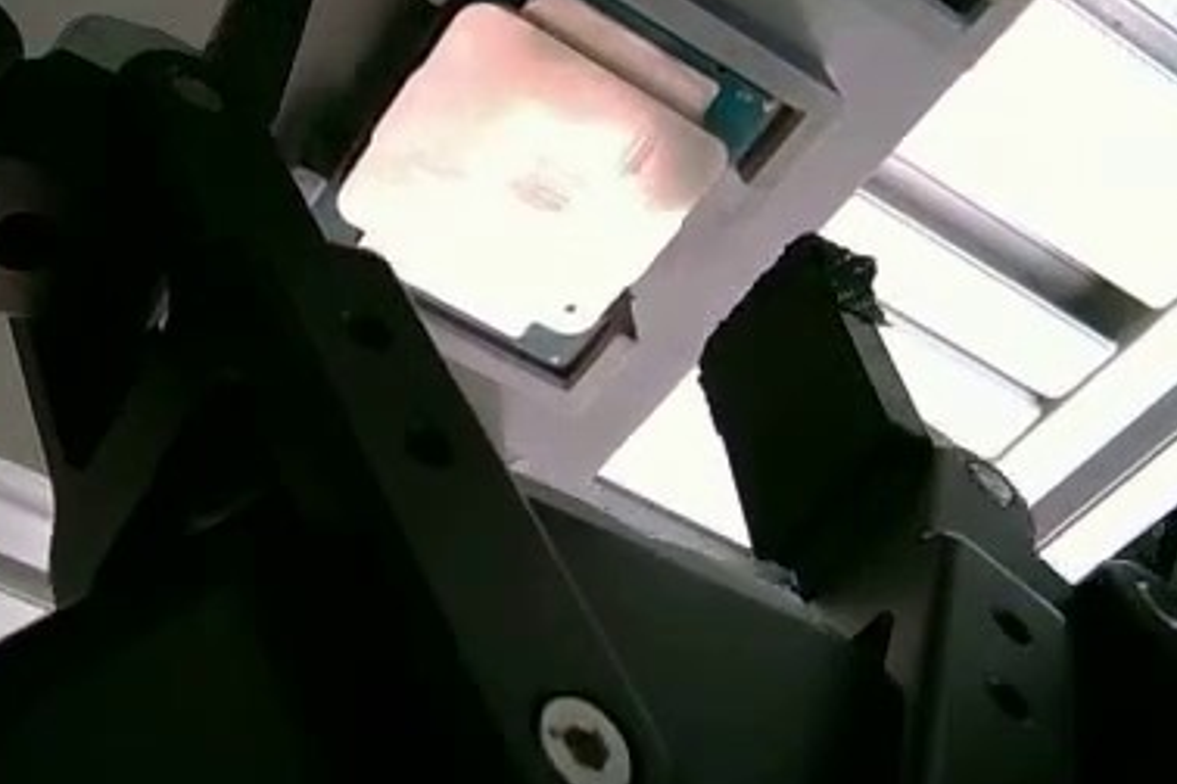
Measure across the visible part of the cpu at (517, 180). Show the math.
Real size ~ 4.3 cm
Opposite edges: (399, 93), (642, 272)
Size in pixels = sqrt((642 - 399)**2 + (272 - 93)**2) = 302 px
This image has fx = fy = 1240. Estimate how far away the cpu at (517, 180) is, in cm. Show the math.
Depth = focal length * real size / size in pixels = 1240 * 4.3 / 302 = 17.7 cm
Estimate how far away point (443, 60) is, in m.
0.160
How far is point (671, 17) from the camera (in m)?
0.159
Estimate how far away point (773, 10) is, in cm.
16.9
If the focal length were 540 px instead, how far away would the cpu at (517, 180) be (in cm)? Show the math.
Depth = focal length * real size / size in pixels = 540 * 4.3 / 302 = 7.7 cm
